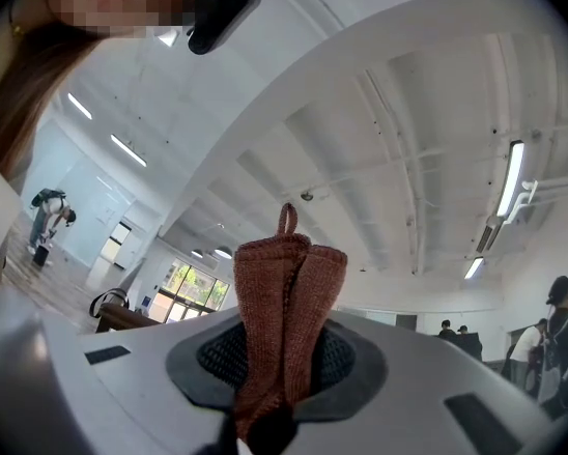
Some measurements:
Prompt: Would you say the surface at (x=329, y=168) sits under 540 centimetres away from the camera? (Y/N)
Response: Y

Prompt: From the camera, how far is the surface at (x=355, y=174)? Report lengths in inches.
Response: 106.0 inches

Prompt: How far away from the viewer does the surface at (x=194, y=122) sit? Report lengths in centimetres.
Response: 275.9 centimetres

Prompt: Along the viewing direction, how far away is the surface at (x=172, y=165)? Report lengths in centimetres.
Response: 414.4 centimetres

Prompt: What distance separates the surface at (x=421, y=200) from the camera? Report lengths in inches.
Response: 99.6 inches

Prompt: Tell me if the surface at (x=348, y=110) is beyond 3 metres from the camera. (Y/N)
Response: N

